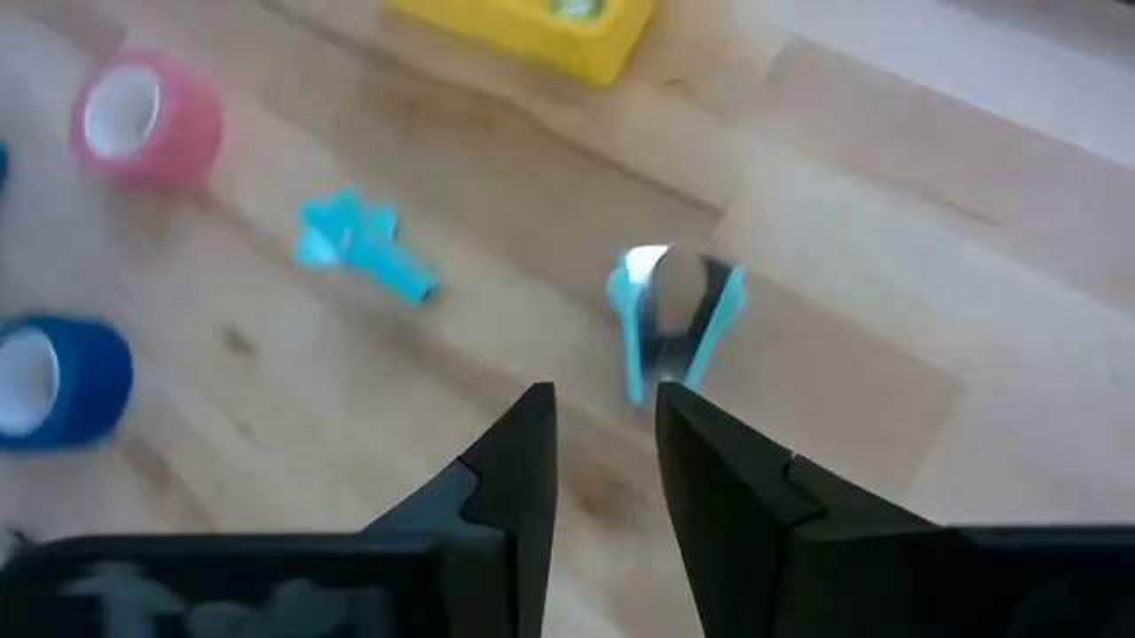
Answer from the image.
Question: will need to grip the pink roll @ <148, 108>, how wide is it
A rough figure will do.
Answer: 0.06 meters

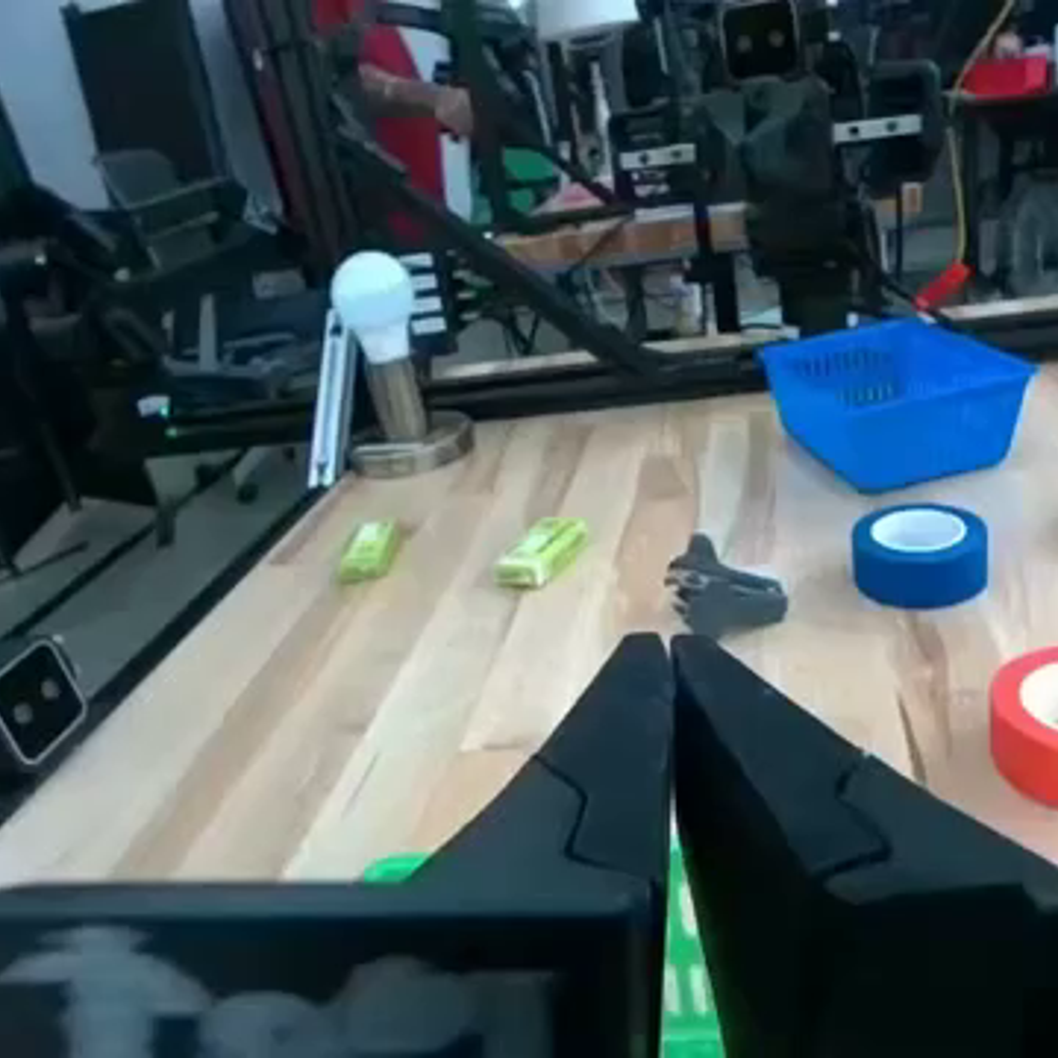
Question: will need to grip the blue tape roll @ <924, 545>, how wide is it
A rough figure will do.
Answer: 0.06 meters

